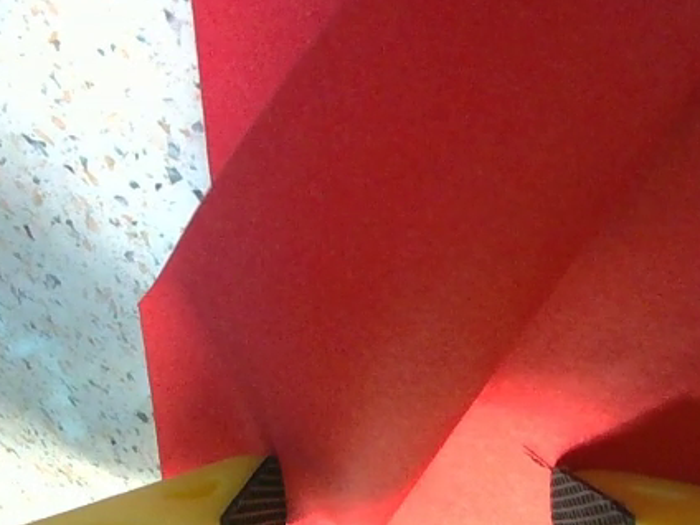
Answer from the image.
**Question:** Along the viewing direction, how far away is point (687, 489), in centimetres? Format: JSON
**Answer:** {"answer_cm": 7.3}

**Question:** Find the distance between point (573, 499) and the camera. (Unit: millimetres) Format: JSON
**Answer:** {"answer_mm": 86}

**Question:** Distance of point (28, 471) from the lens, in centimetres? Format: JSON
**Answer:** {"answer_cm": 22.7}

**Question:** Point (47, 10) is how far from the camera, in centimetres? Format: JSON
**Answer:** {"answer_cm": 10.5}

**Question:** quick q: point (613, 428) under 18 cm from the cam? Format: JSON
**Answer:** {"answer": true}

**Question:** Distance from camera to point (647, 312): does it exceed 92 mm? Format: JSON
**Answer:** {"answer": false}

